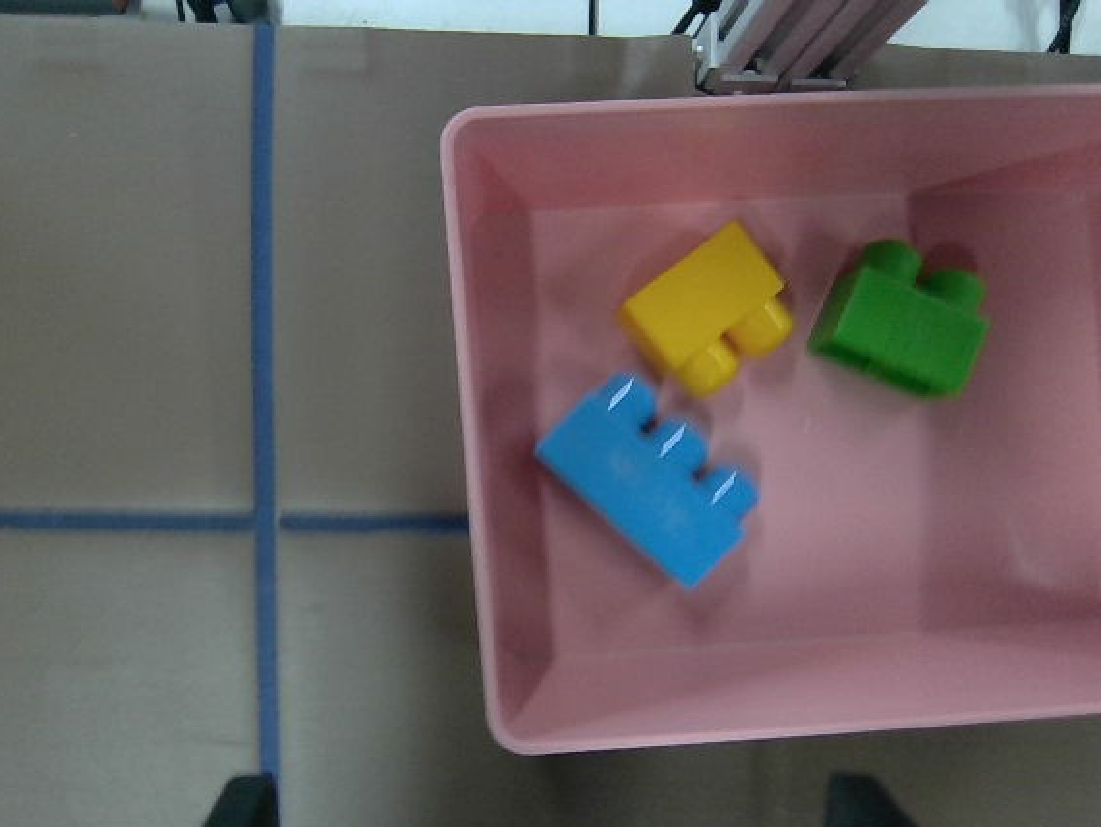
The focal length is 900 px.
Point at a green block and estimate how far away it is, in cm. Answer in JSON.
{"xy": [910, 333], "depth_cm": 39.8}
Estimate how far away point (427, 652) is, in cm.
42.6
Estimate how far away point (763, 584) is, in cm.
42.8
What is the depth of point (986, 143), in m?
0.374
